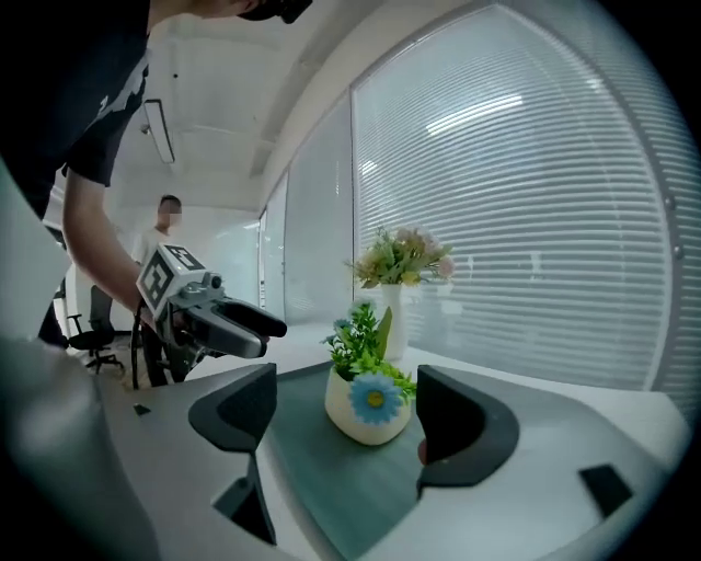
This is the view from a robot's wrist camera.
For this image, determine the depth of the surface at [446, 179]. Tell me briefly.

The camera is 1.4 ft from the surface at [446, 179].

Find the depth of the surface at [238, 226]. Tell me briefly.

Roughly 10.0 ft from the viewpoint.

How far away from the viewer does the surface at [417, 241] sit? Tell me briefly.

That's 1.2 ft.

